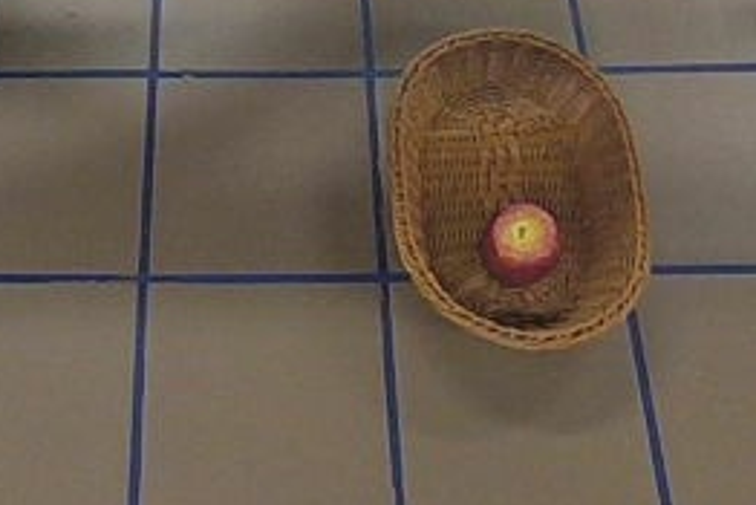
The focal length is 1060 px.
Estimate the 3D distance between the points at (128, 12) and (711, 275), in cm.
68.2
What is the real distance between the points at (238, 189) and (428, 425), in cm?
30.4
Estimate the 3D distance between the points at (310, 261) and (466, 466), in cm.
24.3
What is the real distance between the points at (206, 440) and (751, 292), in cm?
55.3
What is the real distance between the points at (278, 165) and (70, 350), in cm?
28.5
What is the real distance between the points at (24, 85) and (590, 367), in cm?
65.9
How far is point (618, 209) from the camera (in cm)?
103.9
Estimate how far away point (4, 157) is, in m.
1.137
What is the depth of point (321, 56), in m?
1.194
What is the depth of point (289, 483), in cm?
96.7
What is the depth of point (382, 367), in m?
1.017
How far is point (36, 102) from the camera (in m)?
1.167
